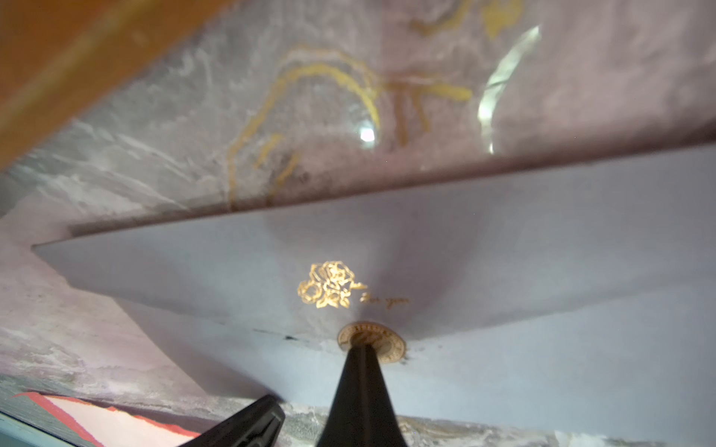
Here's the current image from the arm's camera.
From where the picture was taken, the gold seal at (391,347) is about 9 cm away.
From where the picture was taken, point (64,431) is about 28 cm away.
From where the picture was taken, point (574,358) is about 8 cm away.
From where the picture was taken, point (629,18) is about 4 cm away.
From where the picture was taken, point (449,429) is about 12 cm away.
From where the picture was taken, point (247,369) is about 12 cm away.
